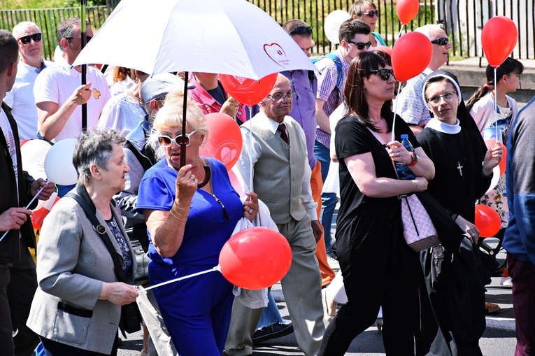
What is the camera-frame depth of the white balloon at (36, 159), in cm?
1087.5
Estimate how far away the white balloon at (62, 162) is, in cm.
993.7
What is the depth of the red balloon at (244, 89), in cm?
1017.2
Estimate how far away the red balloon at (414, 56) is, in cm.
992.2
